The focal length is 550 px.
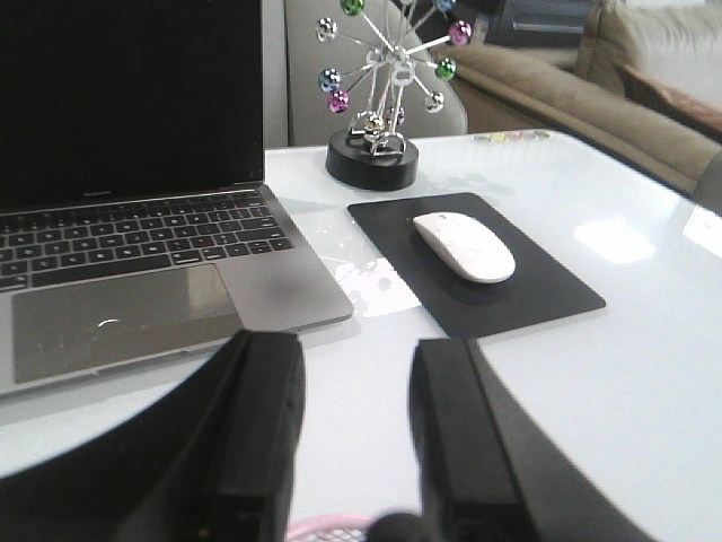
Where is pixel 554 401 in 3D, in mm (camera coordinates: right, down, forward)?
(133, 107, 384)

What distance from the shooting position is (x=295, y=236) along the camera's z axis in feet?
1.605

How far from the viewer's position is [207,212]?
1.636ft

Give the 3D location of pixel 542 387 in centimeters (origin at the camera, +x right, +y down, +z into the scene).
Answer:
(12.7, 10.0, 39.3)

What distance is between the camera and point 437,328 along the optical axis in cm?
43.0

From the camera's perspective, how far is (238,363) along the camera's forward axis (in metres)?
0.101

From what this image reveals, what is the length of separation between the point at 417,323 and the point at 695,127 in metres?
1.073

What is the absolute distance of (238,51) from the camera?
498 mm

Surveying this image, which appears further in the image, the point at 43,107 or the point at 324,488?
the point at 43,107

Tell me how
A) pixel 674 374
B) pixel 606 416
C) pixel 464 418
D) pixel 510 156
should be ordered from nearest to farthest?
pixel 464 418, pixel 606 416, pixel 674 374, pixel 510 156

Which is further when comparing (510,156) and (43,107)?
(510,156)

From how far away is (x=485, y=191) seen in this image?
651 millimetres

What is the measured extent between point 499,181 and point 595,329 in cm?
26.8

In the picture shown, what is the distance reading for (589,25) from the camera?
5.351ft

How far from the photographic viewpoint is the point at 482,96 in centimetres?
151.1

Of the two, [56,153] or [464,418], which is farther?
[56,153]

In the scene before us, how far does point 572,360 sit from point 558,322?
45 millimetres

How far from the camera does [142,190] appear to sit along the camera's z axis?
51.1 centimetres

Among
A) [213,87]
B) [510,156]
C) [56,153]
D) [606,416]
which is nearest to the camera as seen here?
[606,416]

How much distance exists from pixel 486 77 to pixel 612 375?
122.8 centimetres

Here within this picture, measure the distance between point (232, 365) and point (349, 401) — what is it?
0.269 meters

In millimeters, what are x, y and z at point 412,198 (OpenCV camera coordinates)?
(55, -52, 606)

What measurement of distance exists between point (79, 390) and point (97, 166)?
22.5cm
